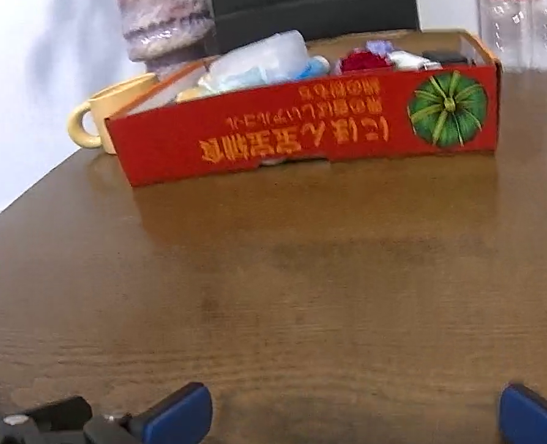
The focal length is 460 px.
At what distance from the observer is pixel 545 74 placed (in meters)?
0.499

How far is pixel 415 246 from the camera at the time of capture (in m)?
0.233

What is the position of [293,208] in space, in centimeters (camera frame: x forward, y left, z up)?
(29.7, -1.3, 0.9)

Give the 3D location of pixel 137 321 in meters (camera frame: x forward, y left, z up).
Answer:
(0.233, 0.074, -0.051)

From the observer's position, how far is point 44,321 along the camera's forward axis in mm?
257

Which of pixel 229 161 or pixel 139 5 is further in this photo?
pixel 139 5

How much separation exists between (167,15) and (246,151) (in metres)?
0.320

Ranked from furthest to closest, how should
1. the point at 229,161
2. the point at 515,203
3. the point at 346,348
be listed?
the point at 229,161 → the point at 515,203 → the point at 346,348

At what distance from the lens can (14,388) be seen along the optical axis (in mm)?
210

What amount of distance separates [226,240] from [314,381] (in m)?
0.131

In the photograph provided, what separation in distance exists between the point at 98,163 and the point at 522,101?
0.482m

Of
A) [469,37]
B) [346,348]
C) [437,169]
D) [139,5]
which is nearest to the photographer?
[346,348]

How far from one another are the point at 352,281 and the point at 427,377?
0.233ft

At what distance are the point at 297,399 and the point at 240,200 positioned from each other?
0.187 m

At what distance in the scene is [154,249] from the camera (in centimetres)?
29.6

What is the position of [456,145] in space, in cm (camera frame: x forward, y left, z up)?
(31.6, -13.3, 5.9)

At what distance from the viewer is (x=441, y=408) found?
0.144m

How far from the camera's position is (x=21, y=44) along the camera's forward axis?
0.777 metres

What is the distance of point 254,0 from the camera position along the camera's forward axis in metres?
0.521

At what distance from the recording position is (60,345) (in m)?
0.232

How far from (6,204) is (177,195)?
894 millimetres

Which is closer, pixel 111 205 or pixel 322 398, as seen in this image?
pixel 322 398

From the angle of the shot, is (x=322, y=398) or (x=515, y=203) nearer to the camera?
(x=322, y=398)
